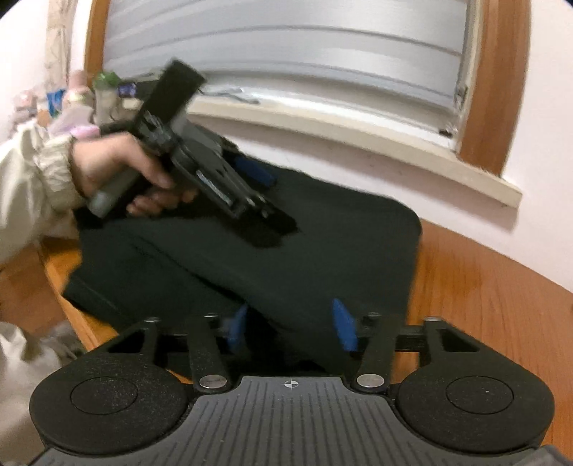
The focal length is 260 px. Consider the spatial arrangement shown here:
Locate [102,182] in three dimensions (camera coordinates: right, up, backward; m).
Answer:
(-0.197, 0.064, -0.224)

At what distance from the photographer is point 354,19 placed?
34.9 centimetres

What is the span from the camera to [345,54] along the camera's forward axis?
0.390 meters

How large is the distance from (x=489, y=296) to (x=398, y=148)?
0.216 meters

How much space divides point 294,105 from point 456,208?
32.6 centimetres

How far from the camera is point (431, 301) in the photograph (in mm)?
245

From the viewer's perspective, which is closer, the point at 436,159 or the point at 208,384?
the point at 208,384

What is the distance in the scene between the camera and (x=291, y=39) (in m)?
0.425

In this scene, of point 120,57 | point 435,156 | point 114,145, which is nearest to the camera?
point 114,145

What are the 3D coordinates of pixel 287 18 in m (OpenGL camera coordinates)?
(-0.008, 0.463, -0.406)

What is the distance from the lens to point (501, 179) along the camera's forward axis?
0.292 m

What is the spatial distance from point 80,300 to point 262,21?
0.607 meters

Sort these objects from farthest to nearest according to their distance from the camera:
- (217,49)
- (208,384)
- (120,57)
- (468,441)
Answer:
(120,57), (217,49), (208,384), (468,441)

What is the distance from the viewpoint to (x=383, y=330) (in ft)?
0.274

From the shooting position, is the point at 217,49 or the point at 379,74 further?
the point at 217,49

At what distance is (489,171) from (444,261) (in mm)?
155

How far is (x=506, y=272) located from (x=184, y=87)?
0.452m

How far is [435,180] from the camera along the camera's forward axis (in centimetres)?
33.7

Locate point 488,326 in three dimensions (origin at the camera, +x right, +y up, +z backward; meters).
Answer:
(0.208, -0.087, -0.217)

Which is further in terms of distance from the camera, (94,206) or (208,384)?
(94,206)

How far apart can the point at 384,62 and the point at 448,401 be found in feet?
1.605

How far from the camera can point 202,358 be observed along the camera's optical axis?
0.219ft

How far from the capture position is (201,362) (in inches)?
2.55
